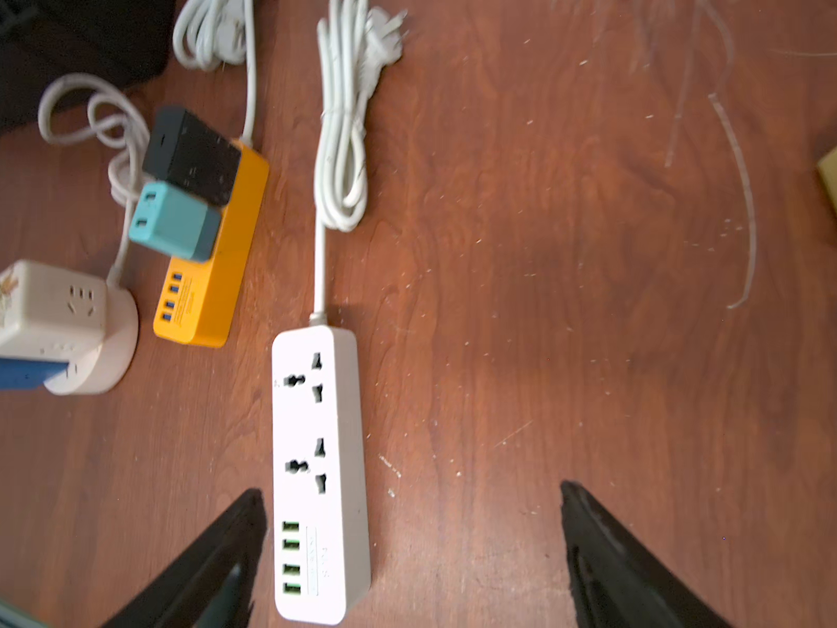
the white power strip at (x=319, y=435) along-axis offset from the gripper tips - 99 mm.
L/R of the cream adapter at (x=38, y=310) w.r.t. gripper - Left.
the white power strip at (x=319, y=435) side relative to gripper (left/right) - Left.
the cream adapter at (x=38, y=310) approach depth from the fingertips - 169 mm.
